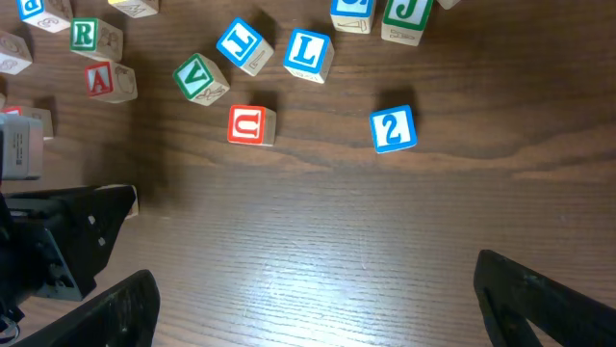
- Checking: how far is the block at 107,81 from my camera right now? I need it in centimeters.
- 27.8cm.
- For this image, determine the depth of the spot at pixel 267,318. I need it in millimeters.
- 284mm.
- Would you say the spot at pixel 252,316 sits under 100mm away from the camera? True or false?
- False.
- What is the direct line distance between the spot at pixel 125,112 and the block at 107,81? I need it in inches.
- 1.5in.
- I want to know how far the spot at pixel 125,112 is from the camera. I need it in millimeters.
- 310mm.
